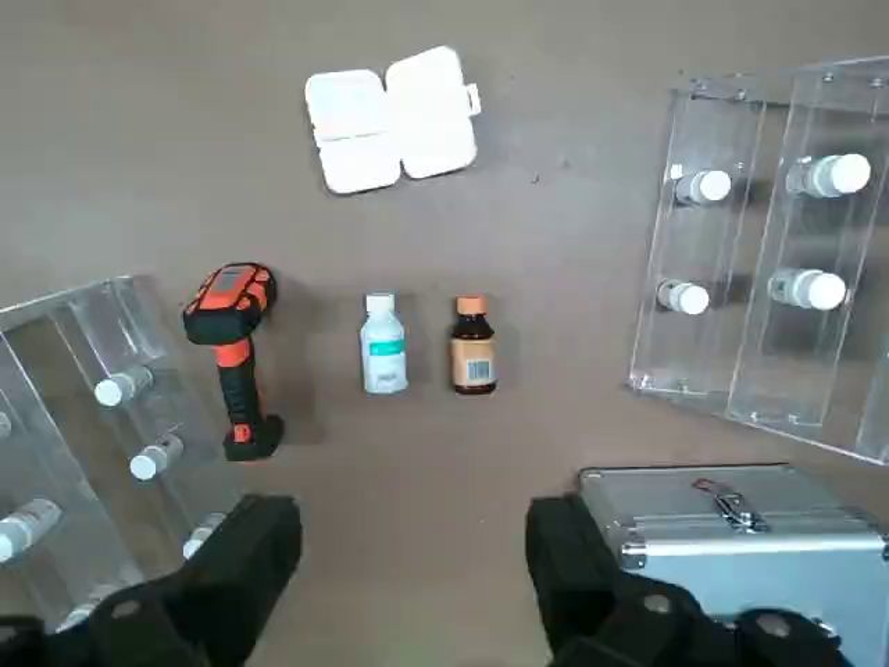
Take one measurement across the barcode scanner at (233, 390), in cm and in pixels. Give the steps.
True size ~ 20.0 cm
Endpoints: (228, 264), (236, 461)
Size in the image = sqrt((236 - 228)**2 + (461 - 264)**2) = 197 px
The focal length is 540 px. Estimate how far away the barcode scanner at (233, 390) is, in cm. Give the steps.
Distance = focal length * true size / size in the image = 540 * 20.0 / 197 = 54.8 cm
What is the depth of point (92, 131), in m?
0.538
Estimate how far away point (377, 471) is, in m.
0.615
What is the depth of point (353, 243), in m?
0.562
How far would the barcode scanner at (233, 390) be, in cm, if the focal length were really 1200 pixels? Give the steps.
Distance = focal length * true size / size in the image = 1200 * 20.0 / 197 = 121.8 cm
